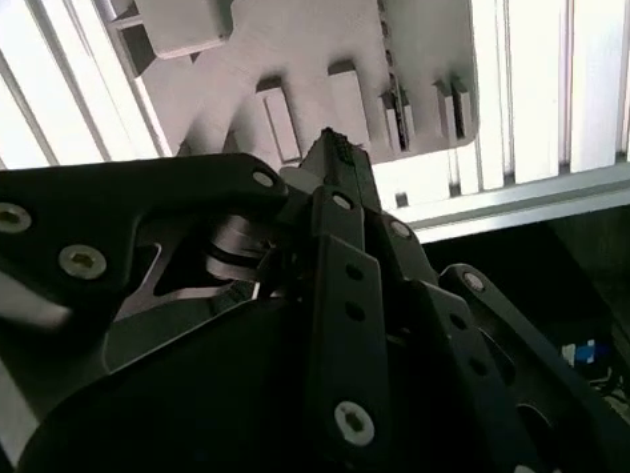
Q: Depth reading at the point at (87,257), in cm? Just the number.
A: 7.7
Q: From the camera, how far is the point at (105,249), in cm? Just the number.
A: 7.9
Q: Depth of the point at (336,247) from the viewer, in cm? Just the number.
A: 10.1
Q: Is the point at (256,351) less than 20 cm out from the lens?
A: Yep
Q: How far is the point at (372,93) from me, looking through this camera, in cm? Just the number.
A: 33.8
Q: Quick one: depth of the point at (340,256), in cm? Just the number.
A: 9.9
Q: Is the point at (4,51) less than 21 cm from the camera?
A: Nope
